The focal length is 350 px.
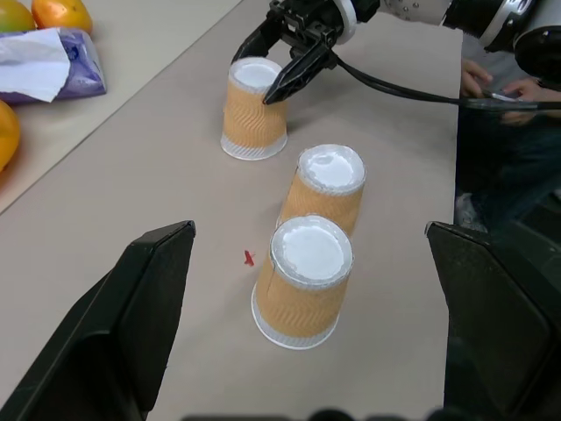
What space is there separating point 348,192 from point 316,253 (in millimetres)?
58

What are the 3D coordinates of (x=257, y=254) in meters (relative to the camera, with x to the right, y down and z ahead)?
(-0.019, 0.037, 0.296)

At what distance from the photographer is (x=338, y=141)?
394 millimetres

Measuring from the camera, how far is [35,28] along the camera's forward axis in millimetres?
436

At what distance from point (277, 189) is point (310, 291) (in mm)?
157

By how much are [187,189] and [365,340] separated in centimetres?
20.7

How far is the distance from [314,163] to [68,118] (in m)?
0.29

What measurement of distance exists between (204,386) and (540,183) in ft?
3.71

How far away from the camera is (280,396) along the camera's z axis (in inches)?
9.01

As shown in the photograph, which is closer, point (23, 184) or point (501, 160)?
point (23, 184)

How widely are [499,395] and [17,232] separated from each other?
13.61 inches

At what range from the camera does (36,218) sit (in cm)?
29.9

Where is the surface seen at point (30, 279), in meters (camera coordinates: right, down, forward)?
(-0.193, 0.053, 0.265)

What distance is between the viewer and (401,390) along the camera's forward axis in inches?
9.28

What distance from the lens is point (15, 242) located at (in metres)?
0.28

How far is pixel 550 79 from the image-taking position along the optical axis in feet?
0.98

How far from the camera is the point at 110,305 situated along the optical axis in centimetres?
6.2

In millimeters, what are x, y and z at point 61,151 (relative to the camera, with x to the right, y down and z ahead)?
(-221, -62, 349)

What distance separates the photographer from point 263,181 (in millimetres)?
348

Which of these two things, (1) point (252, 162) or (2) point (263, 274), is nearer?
(2) point (263, 274)

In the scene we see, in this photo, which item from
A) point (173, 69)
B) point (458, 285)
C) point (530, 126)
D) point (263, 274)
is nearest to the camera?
point (458, 285)

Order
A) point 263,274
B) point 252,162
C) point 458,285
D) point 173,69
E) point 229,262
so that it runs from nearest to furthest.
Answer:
1. point 458,285
2. point 263,274
3. point 229,262
4. point 252,162
5. point 173,69

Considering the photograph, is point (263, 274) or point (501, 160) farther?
point (501, 160)
